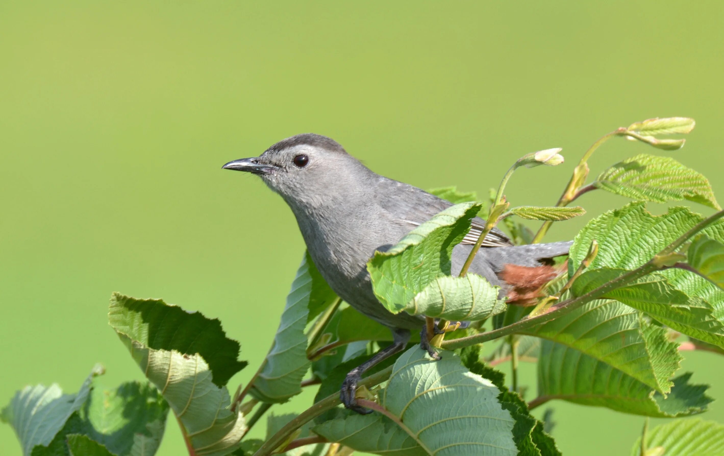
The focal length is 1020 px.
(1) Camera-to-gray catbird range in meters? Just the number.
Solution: 0.516
